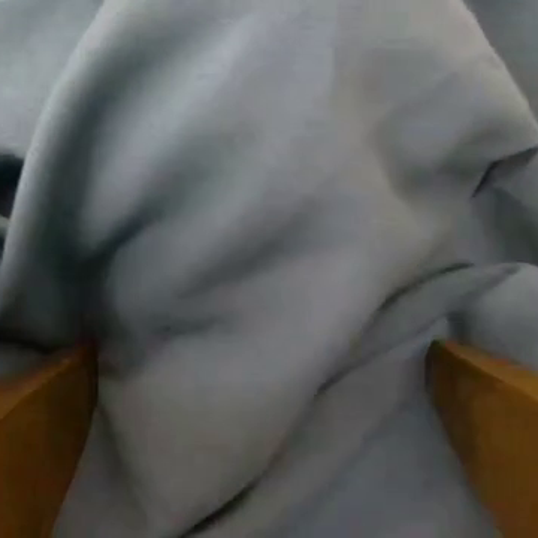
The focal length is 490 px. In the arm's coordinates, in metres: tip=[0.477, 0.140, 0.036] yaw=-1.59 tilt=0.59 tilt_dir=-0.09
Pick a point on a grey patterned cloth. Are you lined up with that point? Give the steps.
Grey patterned cloth: pixel (269, 189)
Going straight down, the gripper lands at: (267, 358)
Offset right in the picture: about -0.003 m
Offset up in the picture: about 0.026 m
Picture right, in the arm's axes = (cos(yaw), sin(yaw)) = (cos(-1.59), sin(-1.59)) = (-0.019, -1.000)
Picture up, in the arm's axes = (-sin(yaw), cos(yaw)) = (1.000, -0.019)
Move = offset right * picture right + offset up * picture up = -0.003 * (-0.019, -1.000) + 0.026 * (1.000, -0.019) = (0.026, 0.003) m
Goal = tip + move = (0.477, 0.140) + (0.026, 0.003) = (0.503, 0.143) m
Distance to move = sqrt(0.026^2 + 0.003^2) = 0.026 m
Lined up (within 0.02 m)? 0.026 >= 0.02, so no
